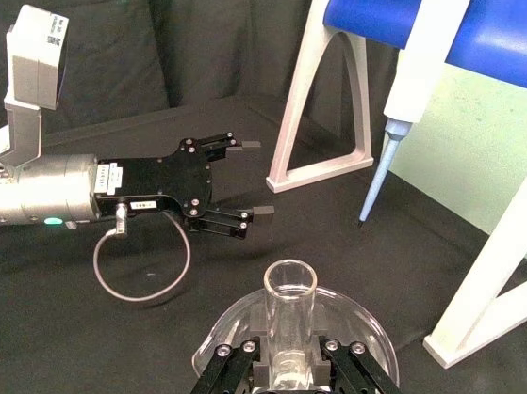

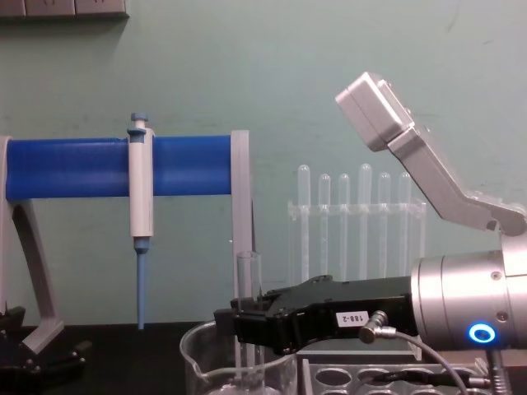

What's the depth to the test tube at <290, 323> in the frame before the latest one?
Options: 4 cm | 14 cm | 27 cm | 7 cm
14 cm
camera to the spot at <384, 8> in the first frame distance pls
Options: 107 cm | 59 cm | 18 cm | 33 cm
33 cm
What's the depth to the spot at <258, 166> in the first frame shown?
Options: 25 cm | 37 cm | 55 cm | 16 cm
55 cm
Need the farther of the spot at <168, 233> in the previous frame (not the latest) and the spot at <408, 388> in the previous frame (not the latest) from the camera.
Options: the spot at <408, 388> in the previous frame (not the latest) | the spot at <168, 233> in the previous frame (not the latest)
the spot at <168, 233> in the previous frame (not the latest)
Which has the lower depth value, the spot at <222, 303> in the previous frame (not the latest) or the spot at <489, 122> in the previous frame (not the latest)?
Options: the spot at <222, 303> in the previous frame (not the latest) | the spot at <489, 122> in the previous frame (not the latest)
the spot at <222, 303> in the previous frame (not the latest)
